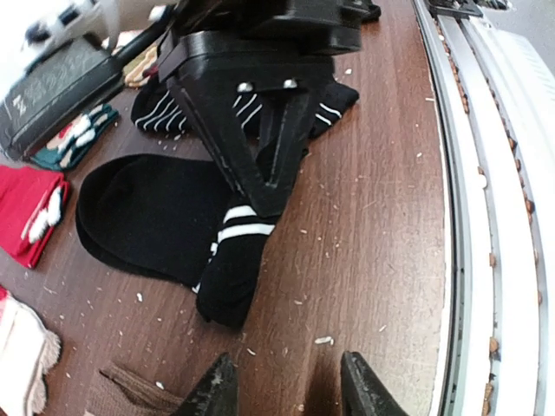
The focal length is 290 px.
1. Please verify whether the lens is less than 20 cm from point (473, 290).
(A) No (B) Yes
B
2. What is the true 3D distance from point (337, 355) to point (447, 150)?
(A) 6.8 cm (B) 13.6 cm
B
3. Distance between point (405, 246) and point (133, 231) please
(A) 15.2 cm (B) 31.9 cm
A
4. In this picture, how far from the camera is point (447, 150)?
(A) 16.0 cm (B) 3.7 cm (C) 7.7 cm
A
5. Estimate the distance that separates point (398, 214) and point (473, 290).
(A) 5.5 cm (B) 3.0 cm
A
